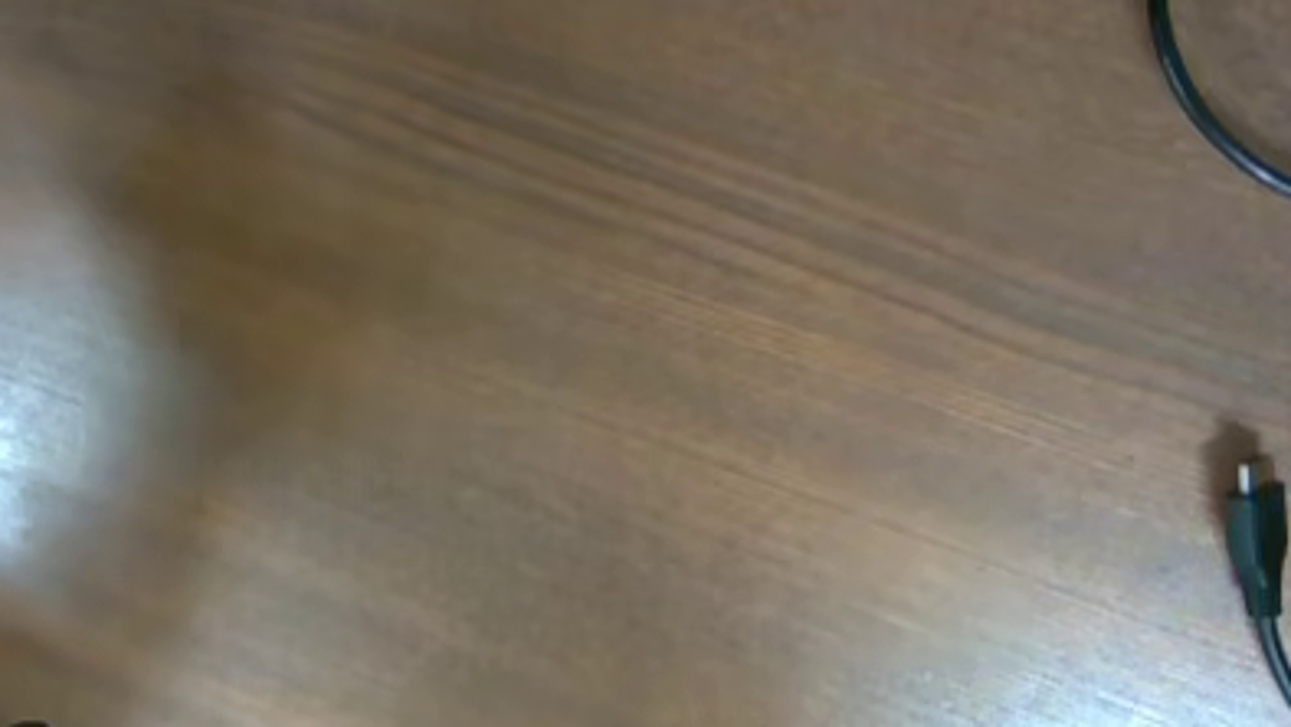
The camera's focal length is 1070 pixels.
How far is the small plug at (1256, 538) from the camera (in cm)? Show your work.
Physical size ≈ 5.1 cm
Edge pixels: (1256, 460), (1256, 617)
Size in the image = 617 - 460 = 157 px
Depth = focal length · physical size / size in the image = 1070 · 5.1 / 157 = 34.8 cm
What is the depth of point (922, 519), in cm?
36.9
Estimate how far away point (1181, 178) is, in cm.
33.1
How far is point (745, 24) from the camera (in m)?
0.355
